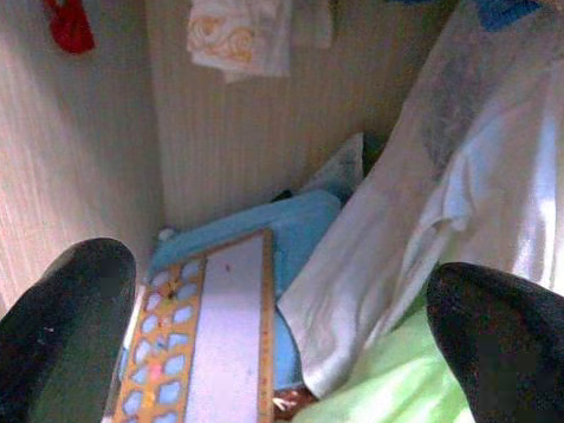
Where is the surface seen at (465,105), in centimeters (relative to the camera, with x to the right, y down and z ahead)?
(13.4, -7.7, 36.6)

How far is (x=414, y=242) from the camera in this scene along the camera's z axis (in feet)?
1.166

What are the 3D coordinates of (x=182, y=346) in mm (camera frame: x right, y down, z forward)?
(-107, 146, 506)

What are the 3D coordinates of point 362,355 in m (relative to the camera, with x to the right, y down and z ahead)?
(0.068, 0.122, 0.406)

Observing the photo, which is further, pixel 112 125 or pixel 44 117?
pixel 112 125

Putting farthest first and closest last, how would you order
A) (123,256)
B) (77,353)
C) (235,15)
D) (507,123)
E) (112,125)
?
(112,125) > (235,15) > (507,123) > (123,256) > (77,353)

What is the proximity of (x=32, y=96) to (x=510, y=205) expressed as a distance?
344 millimetres

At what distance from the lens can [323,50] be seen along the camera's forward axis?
51.9 centimetres

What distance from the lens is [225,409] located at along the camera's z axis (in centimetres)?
44.6

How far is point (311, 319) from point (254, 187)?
206mm

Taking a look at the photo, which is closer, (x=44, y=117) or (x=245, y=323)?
(x=44, y=117)

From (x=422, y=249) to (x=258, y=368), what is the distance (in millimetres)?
208

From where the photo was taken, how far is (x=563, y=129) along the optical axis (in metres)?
0.232

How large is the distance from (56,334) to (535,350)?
0.068 m

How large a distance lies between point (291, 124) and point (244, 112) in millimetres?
57

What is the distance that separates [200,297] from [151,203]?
13.2 cm

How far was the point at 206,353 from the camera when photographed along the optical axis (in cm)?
49.2

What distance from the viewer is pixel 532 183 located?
0.817 ft

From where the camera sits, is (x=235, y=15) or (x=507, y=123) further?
(x=235, y=15)

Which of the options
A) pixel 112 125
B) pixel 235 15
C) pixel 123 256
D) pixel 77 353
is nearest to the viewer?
pixel 77 353

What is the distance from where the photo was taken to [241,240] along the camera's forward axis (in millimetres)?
572

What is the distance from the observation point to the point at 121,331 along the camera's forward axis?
0.309 ft

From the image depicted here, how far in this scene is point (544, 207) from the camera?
250mm
